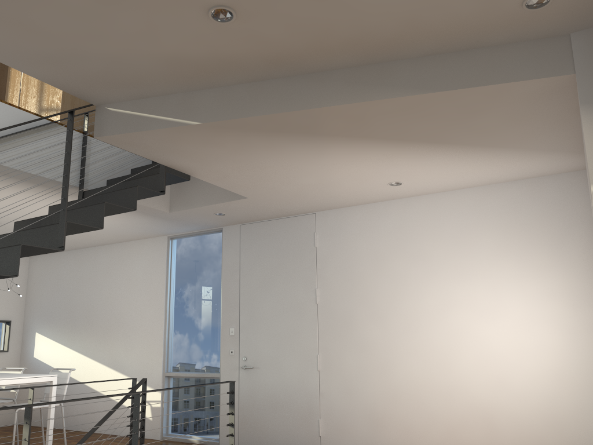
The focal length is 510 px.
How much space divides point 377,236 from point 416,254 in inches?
15.2

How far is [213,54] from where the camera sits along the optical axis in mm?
2573

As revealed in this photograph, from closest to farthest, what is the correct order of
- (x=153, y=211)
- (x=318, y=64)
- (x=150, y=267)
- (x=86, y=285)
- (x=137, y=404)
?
(x=318, y=64) → (x=137, y=404) → (x=153, y=211) → (x=150, y=267) → (x=86, y=285)

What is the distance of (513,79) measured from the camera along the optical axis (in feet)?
8.13

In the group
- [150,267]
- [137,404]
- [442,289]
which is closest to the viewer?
[137,404]

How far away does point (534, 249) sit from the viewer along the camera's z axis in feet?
12.7

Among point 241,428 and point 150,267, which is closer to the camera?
point 241,428

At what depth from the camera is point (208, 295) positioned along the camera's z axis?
18.0 feet

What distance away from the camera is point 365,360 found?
14.4ft

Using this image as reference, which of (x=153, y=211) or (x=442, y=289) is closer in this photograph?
(x=442, y=289)

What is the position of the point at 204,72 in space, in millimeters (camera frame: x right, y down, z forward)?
(-492, -872, 2734)

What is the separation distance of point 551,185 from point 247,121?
2434 millimetres

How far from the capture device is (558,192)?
12.6ft

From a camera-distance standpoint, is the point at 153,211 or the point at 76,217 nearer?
the point at 76,217

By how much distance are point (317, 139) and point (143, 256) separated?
139 inches

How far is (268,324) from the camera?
16.2 feet

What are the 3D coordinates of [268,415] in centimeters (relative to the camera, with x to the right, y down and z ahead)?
(-26, 167, 478)

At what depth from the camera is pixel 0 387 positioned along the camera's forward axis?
5.41m

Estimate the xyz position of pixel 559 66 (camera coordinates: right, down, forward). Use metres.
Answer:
(1.24, -0.80, 2.43)

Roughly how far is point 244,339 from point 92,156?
87.0 inches

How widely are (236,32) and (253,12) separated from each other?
0.57 feet

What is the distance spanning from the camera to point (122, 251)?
6.18 m

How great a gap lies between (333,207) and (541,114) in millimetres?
2185
